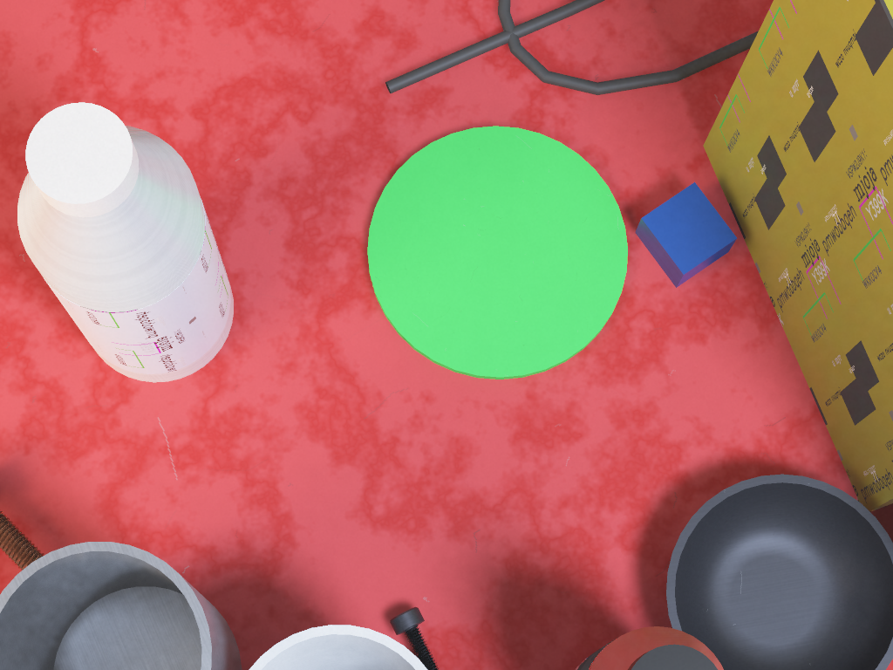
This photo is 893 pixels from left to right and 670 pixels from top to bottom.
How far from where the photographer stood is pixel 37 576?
0.57 metres

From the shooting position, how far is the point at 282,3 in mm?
733

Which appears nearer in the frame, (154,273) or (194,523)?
(154,273)

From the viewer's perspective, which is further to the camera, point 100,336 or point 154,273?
point 100,336

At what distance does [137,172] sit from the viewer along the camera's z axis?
53.9 cm

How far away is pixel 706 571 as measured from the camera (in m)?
0.68

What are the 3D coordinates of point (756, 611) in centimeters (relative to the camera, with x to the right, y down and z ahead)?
(11.2, 10.0, 67.9)

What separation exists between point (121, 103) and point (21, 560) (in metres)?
0.18

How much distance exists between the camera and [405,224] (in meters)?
0.71

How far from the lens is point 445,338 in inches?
27.55

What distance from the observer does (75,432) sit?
69.2cm

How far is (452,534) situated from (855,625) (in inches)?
5.86

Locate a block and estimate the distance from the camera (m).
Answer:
(685, 235), 0.696 m

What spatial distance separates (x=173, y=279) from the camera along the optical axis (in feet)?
1.92

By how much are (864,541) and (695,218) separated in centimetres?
13.3

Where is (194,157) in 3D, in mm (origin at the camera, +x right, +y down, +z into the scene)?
(-97, -68, 718)

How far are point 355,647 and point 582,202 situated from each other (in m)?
0.20

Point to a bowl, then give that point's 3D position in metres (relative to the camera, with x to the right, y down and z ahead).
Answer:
(785,578), at (0.123, 0.089, 0.683)

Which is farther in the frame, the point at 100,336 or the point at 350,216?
the point at 350,216
